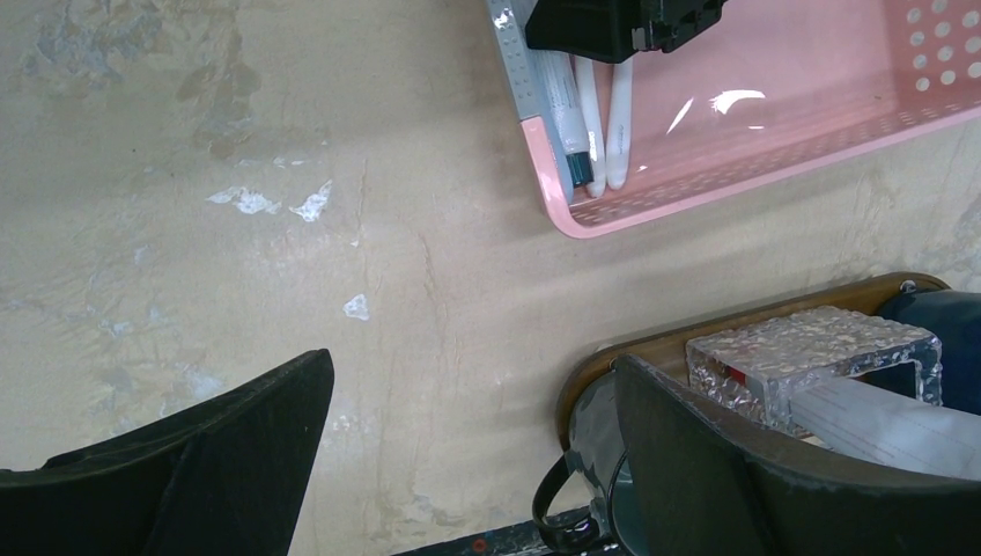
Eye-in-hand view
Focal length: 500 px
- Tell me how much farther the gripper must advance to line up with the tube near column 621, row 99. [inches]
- 8.7 in
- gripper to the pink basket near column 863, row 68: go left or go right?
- Right
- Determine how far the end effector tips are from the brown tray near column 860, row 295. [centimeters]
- 32.6 cm
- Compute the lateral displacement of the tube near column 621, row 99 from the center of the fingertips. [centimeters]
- Right by 8.7 cm
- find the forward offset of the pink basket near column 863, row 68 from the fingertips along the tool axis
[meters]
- 0.262 m
